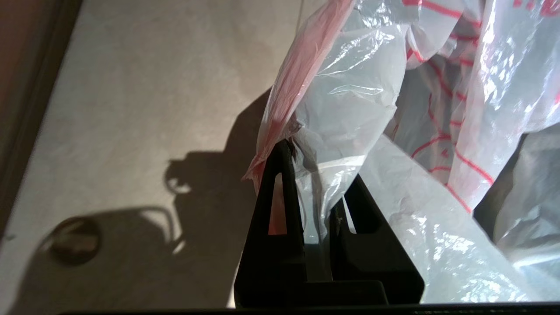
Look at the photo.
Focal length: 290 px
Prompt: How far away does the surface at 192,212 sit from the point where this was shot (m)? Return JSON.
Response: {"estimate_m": 0.386}

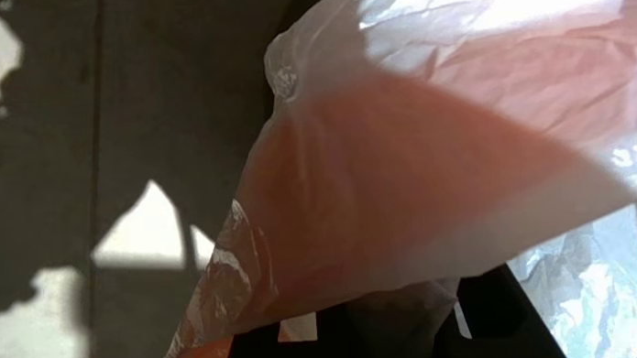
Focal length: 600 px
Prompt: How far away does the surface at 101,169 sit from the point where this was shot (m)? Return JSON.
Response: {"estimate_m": 0.340}

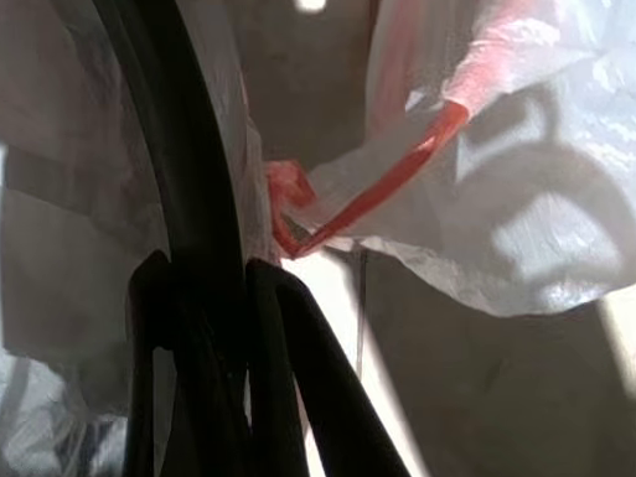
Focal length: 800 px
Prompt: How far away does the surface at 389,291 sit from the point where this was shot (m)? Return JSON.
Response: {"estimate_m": 0.449}

